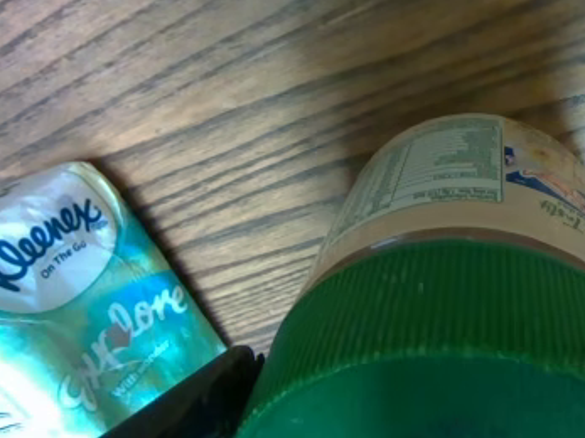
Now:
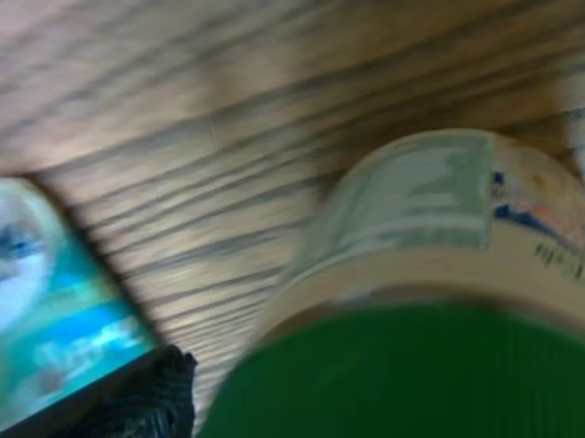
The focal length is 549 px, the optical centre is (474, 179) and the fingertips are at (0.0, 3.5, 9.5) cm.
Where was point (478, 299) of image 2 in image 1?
[497, 238]
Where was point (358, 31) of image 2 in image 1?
[384, 30]
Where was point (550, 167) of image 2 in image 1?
[552, 145]
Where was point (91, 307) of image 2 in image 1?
[149, 275]
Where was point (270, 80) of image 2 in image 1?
[308, 73]
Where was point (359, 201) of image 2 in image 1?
[394, 170]
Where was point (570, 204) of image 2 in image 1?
[569, 174]
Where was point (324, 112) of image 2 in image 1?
[355, 100]
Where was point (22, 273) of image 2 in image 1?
[98, 242]
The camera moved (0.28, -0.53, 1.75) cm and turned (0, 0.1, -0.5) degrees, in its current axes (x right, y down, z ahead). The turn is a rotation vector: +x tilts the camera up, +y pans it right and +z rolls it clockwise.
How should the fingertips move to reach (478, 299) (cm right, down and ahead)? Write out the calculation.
In image 1: (497, 238)
Lens distortion: small
Without the rotation = (497, 238) rotated by (0, -0.1, 0.5) degrees = (496, 238)
Parallax in y = 238 - 299 = -61 px
Pixels from centre = 238 - 179 = 59 px
Depth = (focal length * move down - pixels from centre * move ahead) / parallax = (549 * (-0.53) - 59 * 1.75) / (-61) = (-290.97 - 103.25) / (-61) = -394.22 / (-61) = 6.5 cm
Right of the camera = (x - centre x) * depth / focal length = (478 - 474) * 6.5 / 549 = 0.0 cm
Down from the camera = (y - centre y) * depth / focal length = (299 - 179) * 6.5 / 549 = 1.4 cm
Offset = (right, down, depth) - fingertips = (0.0, 1.4, 6.5) - (0.0, 3.5, 9.5) = (0.0, -2.1, -3.0) cm
Between the fingers? no
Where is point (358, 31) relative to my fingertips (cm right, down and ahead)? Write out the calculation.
In image 1: (384, 30)
Lens distortion: small
Without the rotation = (384, 30) rotated by (0, -0.1, 0.5) degrees = (384, 29)
Parallax in x = 384 - 358 = 26 px
Pixels from centre = 384 - 474 = -90 px
Depth = (focal length * move right - pixels from centre * move ahead) / parallax = (549 * 0.28 - (-90) * 1.75) / 26 = (153.72 - (-157.5)) / 26 = 311.22 / 26 = 12.0 cm
Right of the camera = (x - centre x) * depth / focal length = (358 - 474) * 12.0 / 549 = -2.5 cm
Down from the camera = (y - centre y) * depth / focal length = (31 - 179) * 12.0 / 549 = -3.2 cm
Offset = (right, down, depth) - fingertips = (-2.5, -3.2, 12.0) - (0.0, 3.5, 9.5) = (-2.5, -6.7, 2.5) cm
Between the fingers? no
